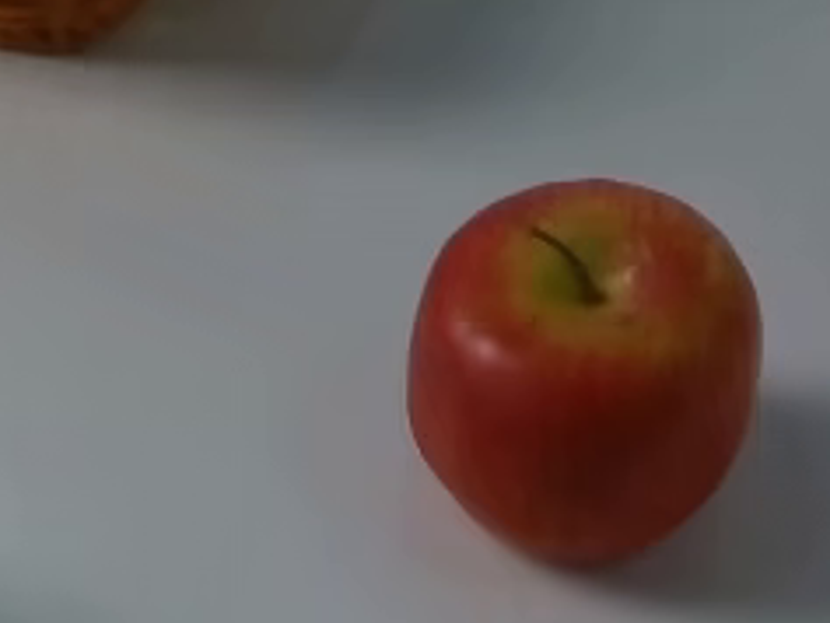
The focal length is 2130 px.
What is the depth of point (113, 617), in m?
0.480
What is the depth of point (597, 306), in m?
0.458
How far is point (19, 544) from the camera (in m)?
0.493
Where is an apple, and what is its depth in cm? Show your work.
Pixel: (583, 351)
Opposite edges: (583, 183), (583, 565)
Size in the image = 565 - 183 = 382 px
True size ≈ 8.5 cm
Depth = focal length * true size / size in the image = 2130 * 8.5 / 382 = 47.4 cm
